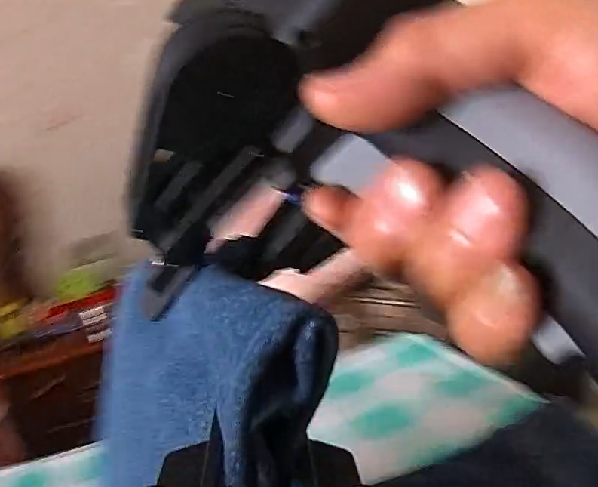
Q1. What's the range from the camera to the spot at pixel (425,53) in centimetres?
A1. Seen from the camera, the spot at pixel (425,53) lies at a depth of 9.7 cm.

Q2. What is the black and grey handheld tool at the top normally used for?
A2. It is used for gripping and picking things up.

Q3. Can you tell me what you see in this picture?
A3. A person's hand holds a black and grey gripping tool next to a piece of blue fabric, above a checked table with wooden furniture behind it.

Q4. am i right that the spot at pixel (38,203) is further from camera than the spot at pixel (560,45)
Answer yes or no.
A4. Yes.

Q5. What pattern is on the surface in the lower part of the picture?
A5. Green and white checks

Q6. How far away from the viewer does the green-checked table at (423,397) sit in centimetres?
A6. In camera coordinates, the green-checked table at (423,397) has a depth of 53.9 cm.

